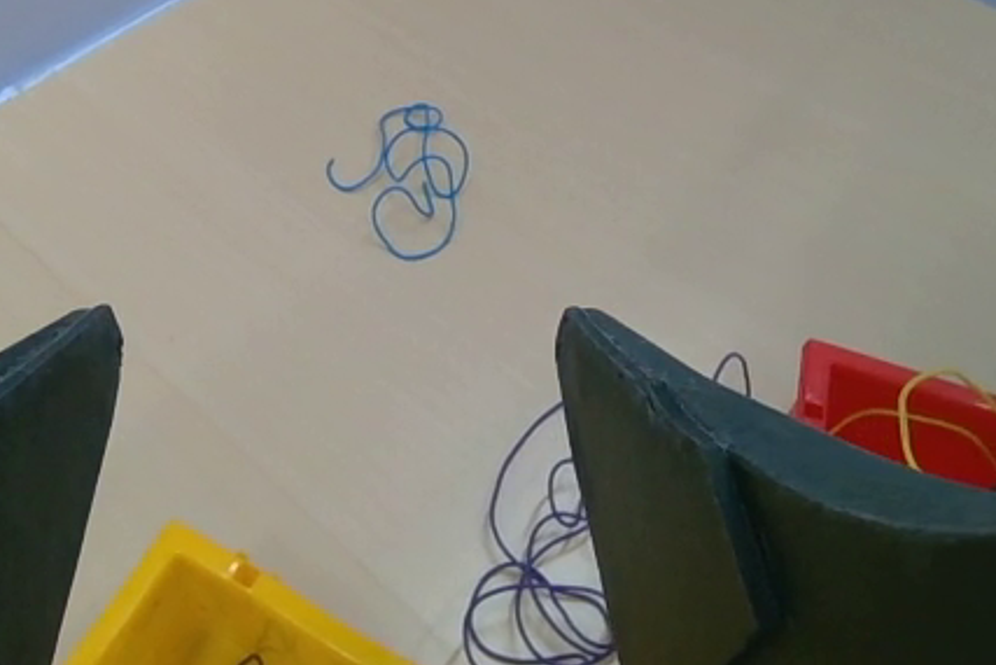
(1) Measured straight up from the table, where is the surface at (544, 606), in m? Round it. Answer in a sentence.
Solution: Relative to the table, the height of the surface at (544, 606) is 0.00m.
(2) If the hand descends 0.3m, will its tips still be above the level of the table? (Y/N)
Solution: N.
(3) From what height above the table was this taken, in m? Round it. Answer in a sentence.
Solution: The lens's height over the table is 0.38m.
